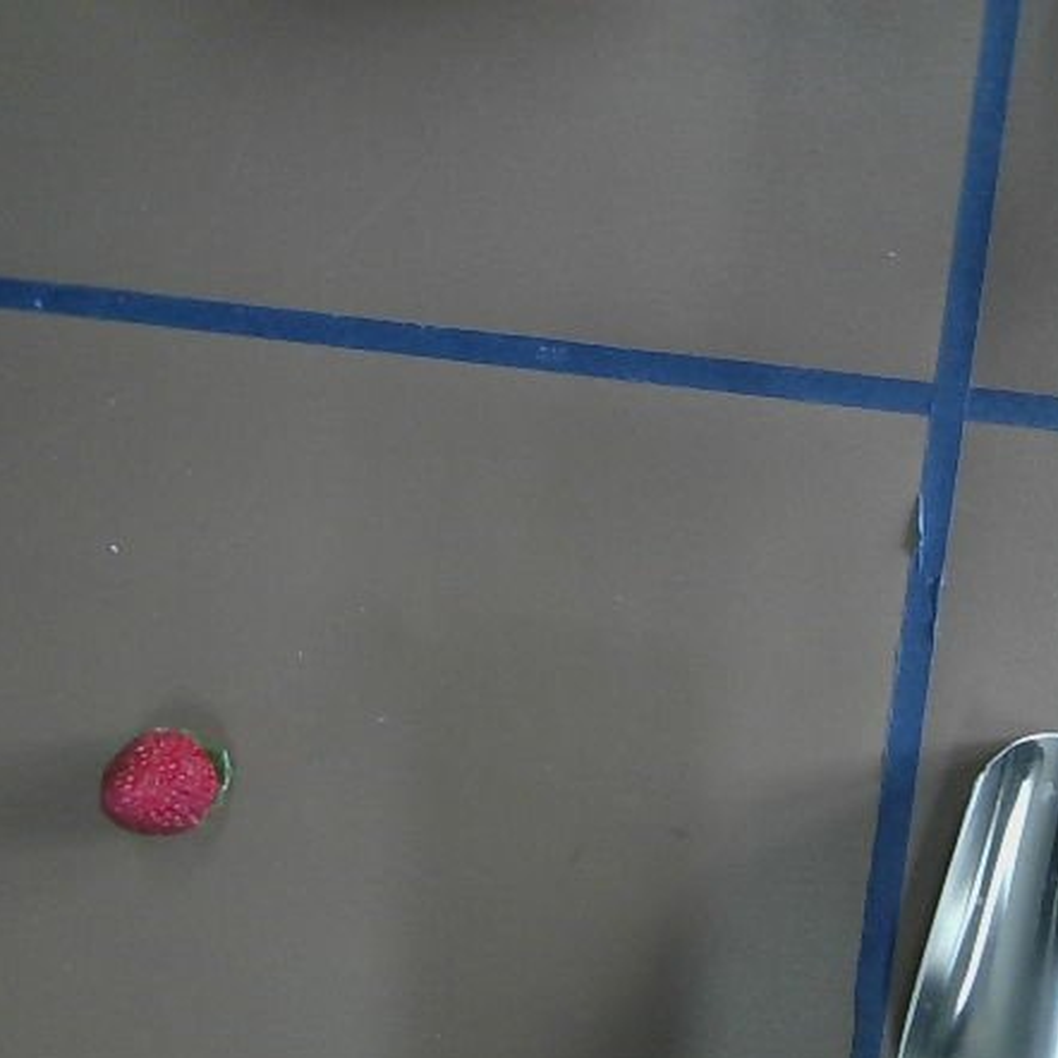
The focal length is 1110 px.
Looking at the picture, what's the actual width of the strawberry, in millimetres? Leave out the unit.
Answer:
31
